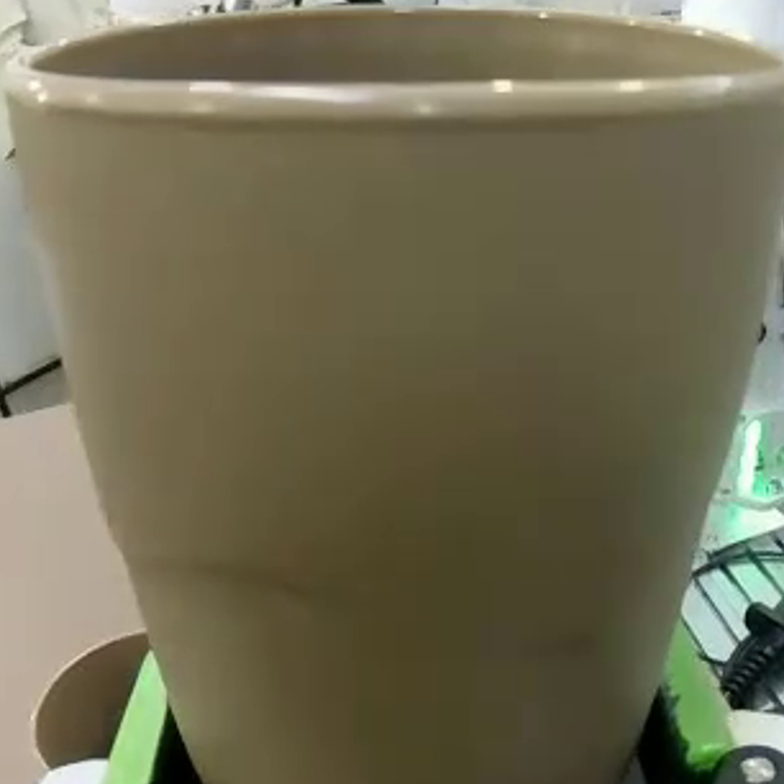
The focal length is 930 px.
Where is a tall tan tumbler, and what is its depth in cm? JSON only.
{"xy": [416, 280], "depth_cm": 6.0}
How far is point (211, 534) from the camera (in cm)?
7.5
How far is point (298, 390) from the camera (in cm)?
6.5
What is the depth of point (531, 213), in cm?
5.9
